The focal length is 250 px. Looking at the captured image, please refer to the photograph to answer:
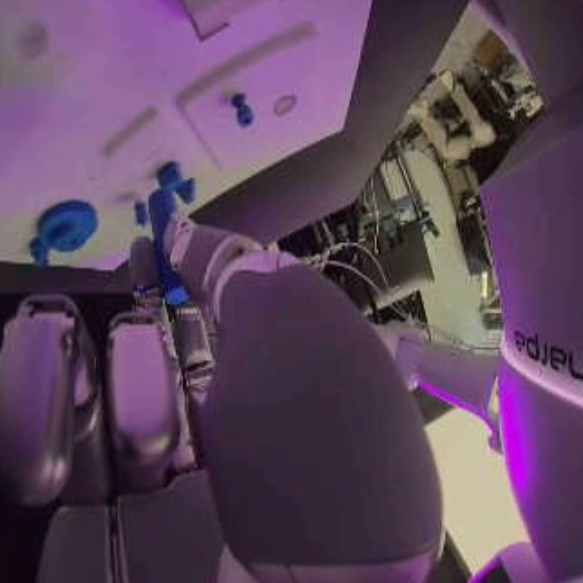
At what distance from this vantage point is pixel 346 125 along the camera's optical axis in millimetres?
306

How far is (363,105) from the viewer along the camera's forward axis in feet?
0.906

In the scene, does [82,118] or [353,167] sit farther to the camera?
[353,167]

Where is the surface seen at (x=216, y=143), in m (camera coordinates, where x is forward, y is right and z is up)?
(0.209, -0.067, 0.114)

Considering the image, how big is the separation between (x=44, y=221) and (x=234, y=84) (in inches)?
7.48

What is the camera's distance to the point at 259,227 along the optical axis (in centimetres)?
52.4

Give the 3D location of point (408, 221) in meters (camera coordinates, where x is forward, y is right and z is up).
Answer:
(1.568, 0.800, 0.384)

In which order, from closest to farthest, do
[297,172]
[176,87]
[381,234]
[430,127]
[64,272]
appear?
[176,87] → [64,272] → [297,172] → [381,234] → [430,127]

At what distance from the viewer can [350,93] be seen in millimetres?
242

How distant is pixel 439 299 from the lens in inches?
111.02

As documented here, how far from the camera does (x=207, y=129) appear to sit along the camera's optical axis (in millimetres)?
186

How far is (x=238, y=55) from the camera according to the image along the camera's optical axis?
13.9 centimetres

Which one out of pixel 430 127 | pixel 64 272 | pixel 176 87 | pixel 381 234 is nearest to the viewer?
pixel 176 87

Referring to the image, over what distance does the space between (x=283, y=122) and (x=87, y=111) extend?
0.179 m

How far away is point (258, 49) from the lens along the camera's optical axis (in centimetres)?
14.1

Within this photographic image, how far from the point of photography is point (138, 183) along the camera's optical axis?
0.195 metres

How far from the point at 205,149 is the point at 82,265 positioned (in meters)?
0.227

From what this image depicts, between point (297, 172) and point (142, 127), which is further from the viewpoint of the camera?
point (297, 172)

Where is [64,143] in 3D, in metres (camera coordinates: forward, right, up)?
(0.108, -0.149, 0.089)

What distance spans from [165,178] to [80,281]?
0.261 metres

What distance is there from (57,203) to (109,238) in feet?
0.348

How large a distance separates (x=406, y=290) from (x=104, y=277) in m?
1.619

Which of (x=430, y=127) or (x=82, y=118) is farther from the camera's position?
(x=430, y=127)
